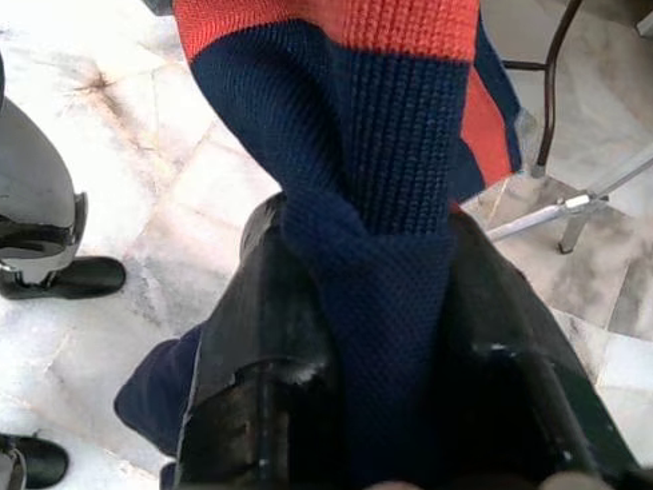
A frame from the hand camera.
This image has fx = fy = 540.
Query: What's the distance to the surface at x=147, y=42 from the camera position? No need to be exact. Write numbers in words.
Result: nine hundred ninety-four millimetres
Query: Compute the depth of the surface at x=285, y=148 in camera coordinates. No need to be exact. Write numbers in words.
Result: sixty-nine millimetres
Query: camera to the surface at x=112, y=271 distance pls
No need to be exact. Write numbers in words.
Result: eight hundred twenty-one millimetres
Query: Tell me how far into the scene the surface at x=652, y=414 sits, measured from the camera. No need to be exact. Write numbers in words.
Result: one thousand seventy-five millimetres
Query: I need the actual distance from the surface at x=285, y=148 to the surface at x=652, y=414, not the on-screen one. No need to be exact. Write numbers in words.
Result: one thousand two hundred forty-six millimetres
Query: How far away does the surface at x=119, y=459 sit from the point where this was shot? No need to be exact. Write numbers in words.
Result: seven hundred sixty-nine millimetres
